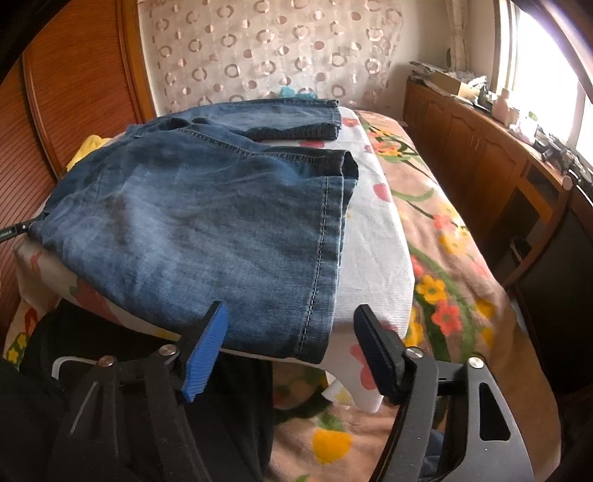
Query: Quick one: depth of the spot at (261, 96)?
Result: approx. 177.6 centimeters
Query: Which is the more distant of the leg hems at (322, 260) and the flowered bedspread at (445, 267)?
Result: the flowered bedspread
Query: Find the distance between the patterned curtain at (267, 52) and the camera.
Result: approx. 144.1 centimeters
Query: Does the camera see the spot at (239, 208) from a shorter distance than the spot at (405, 312)? Return a boolean.
Result: false
Query: Estimate the distance between the camera and the spot at (245, 88).
Result: approx. 170.8 centimeters
Query: camera to the spot at (323, 415) distance pls
Result: approx. 27.1 centimeters
Query: Which is closest to the camera between the spot at (191, 106) and the spot at (166, 208)?
Result: the spot at (166, 208)
Query: how far is it the patterned curtain at (267, 52) to the spot at (261, 96)
Result: approx. 45.4 centimeters
